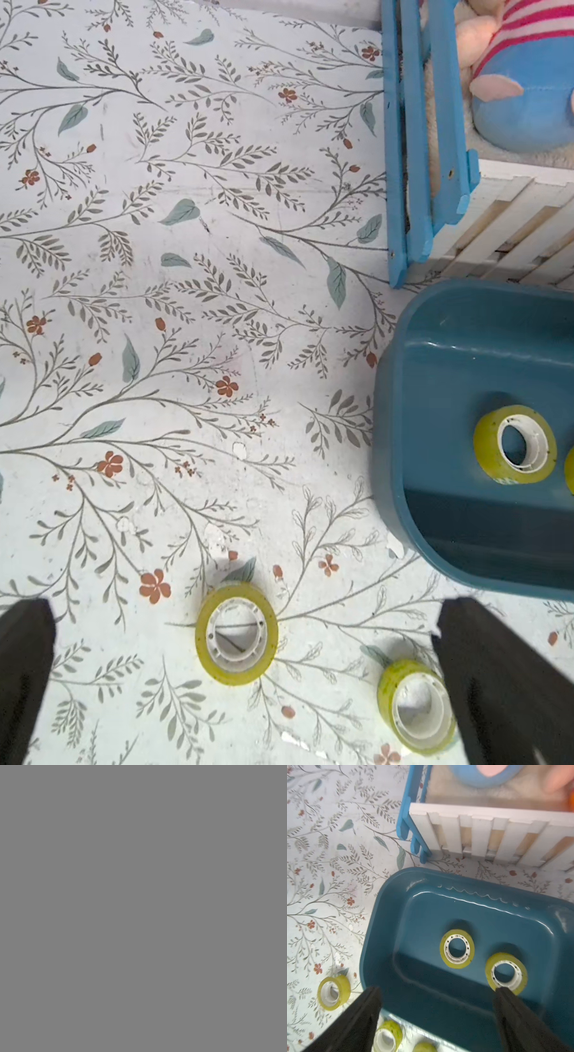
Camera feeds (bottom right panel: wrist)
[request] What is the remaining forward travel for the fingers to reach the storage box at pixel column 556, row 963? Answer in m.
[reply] 0.091 m
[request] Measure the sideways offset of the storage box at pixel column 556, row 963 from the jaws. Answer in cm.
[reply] right by 15.2 cm
